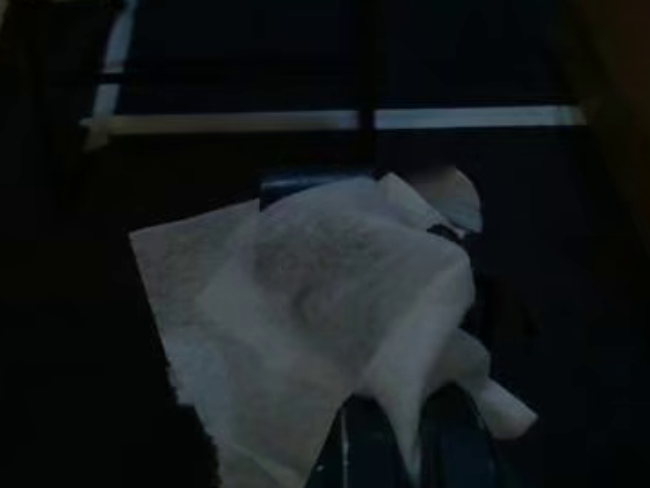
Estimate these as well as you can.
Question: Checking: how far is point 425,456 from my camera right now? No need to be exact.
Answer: Around 3 in.

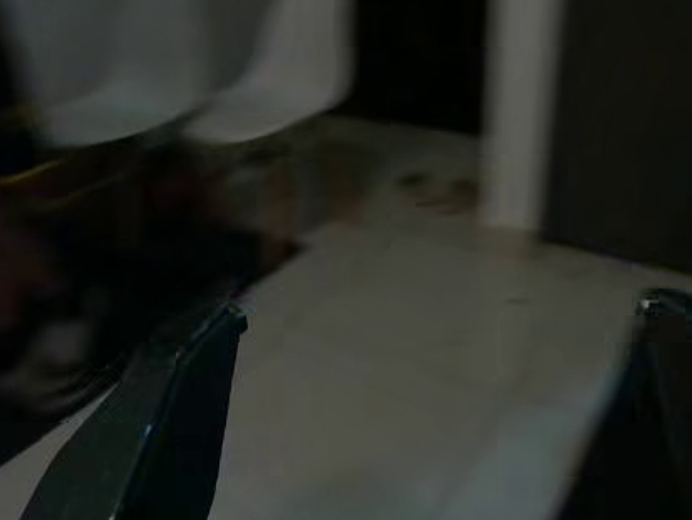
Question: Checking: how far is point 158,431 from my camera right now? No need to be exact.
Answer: Around 3 in.

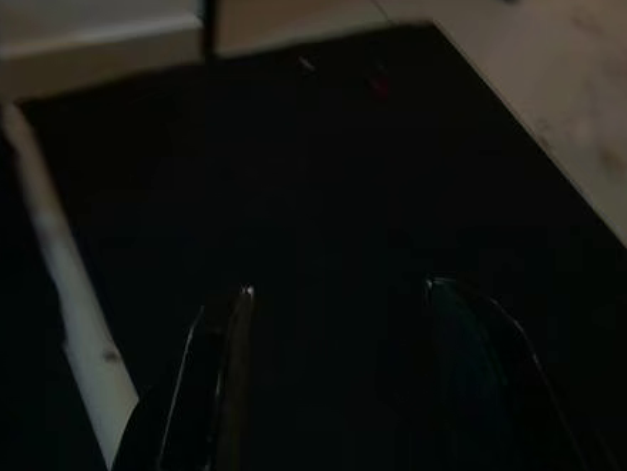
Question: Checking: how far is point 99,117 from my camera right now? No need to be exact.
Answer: Around 37 in.

